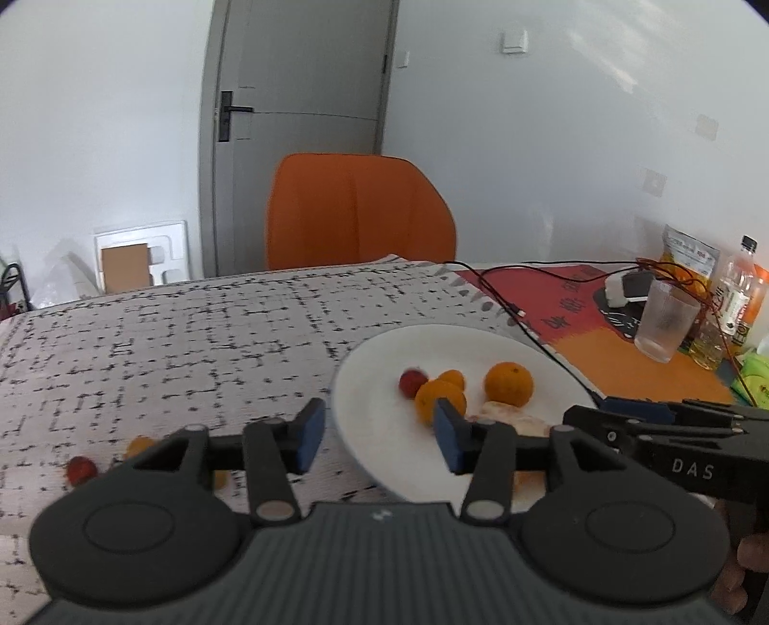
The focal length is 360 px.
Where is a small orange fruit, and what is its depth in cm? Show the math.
Pixel: (508, 382)
Edge pixels: (504, 403), (514, 362)
Apparent size = √((514 − 504)² + (403 − 362)²) = 42 px
Real size ≈ 3.4 cm
Distance from the camera = focal length × real size ÷ apparent size = 360 × 3.4 ÷ 42 = 29.1 cm
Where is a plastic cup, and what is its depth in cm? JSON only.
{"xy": [668, 315], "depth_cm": 38.0}
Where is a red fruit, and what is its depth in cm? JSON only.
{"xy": [412, 378], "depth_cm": 27.9}
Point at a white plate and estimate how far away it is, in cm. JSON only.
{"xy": [378, 424], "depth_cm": 24.9}
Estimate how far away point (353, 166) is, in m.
0.789
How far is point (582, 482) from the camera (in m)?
0.061
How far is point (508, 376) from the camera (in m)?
0.273
